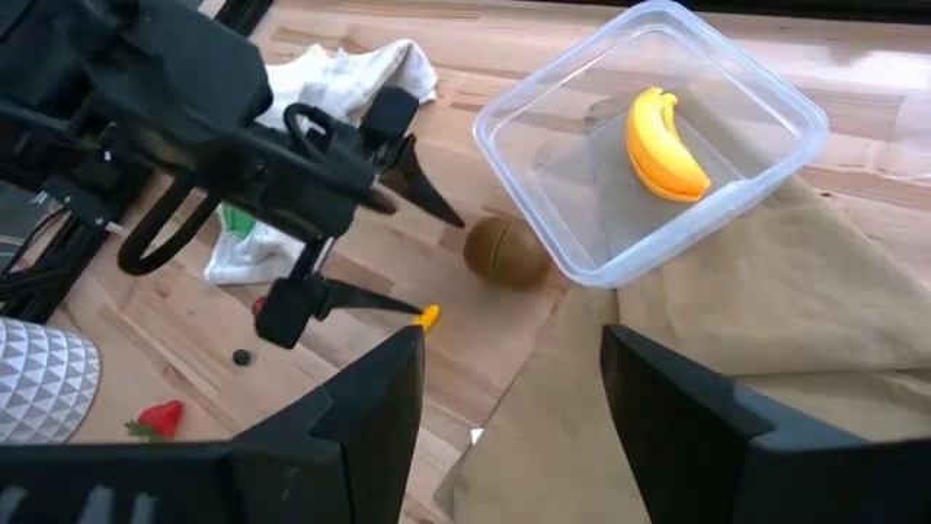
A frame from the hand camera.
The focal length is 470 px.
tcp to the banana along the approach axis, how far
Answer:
241 millimetres.
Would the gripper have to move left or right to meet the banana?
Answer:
Right.
